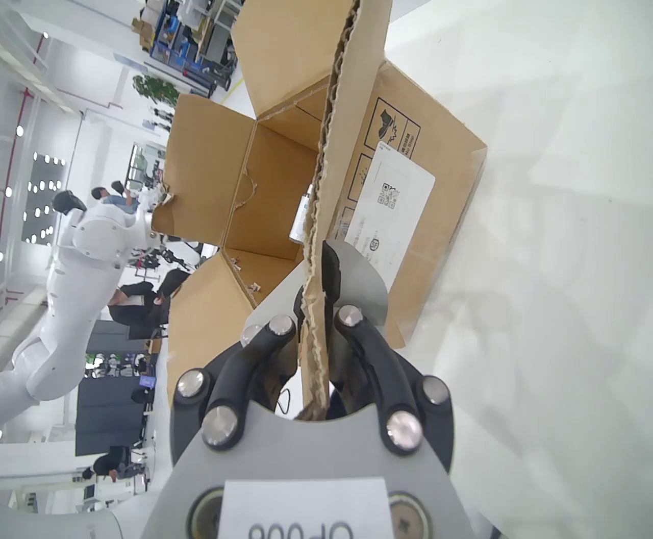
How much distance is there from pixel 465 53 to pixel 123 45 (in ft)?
21.274

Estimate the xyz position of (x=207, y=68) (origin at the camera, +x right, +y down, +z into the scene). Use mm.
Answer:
(-1994, -3458, 4207)

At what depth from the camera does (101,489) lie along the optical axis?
4.009m

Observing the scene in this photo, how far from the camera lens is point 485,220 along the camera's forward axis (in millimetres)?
239

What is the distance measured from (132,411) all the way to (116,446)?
2.424 ft

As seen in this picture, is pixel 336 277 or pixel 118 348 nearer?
pixel 336 277

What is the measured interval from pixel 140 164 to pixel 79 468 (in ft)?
20.455

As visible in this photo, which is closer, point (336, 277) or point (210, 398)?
point (210, 398)

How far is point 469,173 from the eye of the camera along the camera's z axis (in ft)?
0.722

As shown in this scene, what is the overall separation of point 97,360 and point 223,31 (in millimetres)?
6133

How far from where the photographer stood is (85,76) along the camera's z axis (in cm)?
463.2

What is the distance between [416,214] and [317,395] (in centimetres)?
16.3

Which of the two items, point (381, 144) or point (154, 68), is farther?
point (154, 68)

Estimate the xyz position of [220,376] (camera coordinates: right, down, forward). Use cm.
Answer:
(-2.8, 3.4, 6.9)

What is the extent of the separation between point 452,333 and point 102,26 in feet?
22.405

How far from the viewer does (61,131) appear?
4.890 meters

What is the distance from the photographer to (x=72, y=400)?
3.945 m

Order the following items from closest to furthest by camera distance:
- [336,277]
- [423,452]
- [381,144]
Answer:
[423,452], [336,277], [381,144]

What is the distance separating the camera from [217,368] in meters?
0.077

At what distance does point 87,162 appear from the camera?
16.825 feet

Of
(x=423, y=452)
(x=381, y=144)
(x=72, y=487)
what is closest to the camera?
(x=423, y=452)

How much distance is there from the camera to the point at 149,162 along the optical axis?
564.7cm

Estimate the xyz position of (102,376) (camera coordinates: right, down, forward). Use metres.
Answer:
(-3.841, 2.087, 4.112)
